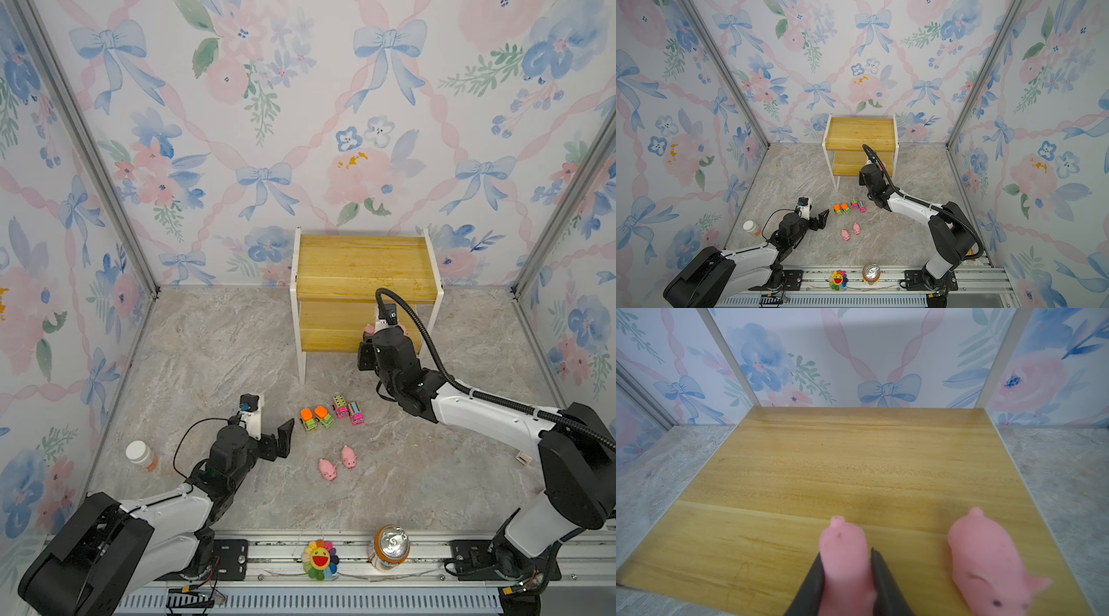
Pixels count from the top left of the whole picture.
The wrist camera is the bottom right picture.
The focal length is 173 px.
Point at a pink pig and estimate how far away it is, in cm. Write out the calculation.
Location: (843, 542)
Opposite edges: (823, 565), (870, 566)
Size in the image = sqrt((870 - 823)**2 + (566 - 565)**2) = 47 px
Real size ~ 2.2 cm
Distance from the camera = focal length * real size / size in the image = 173 * 2.2 / 47 = 8.1 cm
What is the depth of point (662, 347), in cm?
40.3
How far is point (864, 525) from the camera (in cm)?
12.4
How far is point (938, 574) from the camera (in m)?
0.102
